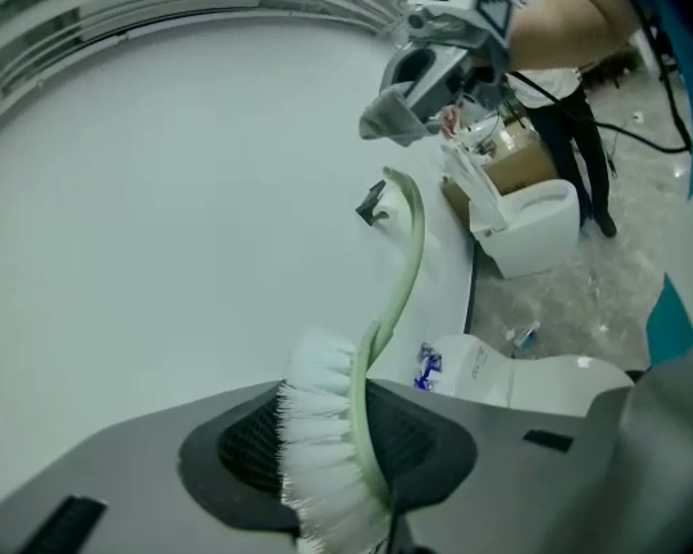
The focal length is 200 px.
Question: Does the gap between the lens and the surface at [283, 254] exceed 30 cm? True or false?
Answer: true

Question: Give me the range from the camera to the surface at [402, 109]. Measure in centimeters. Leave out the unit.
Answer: 14.8

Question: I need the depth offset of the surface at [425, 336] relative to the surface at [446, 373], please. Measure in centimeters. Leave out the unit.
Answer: 38.4

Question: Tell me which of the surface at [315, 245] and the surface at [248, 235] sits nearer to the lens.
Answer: surface at [248, 235]

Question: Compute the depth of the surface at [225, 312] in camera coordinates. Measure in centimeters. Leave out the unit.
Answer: 46.8

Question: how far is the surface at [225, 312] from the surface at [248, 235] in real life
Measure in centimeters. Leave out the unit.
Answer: 23.5

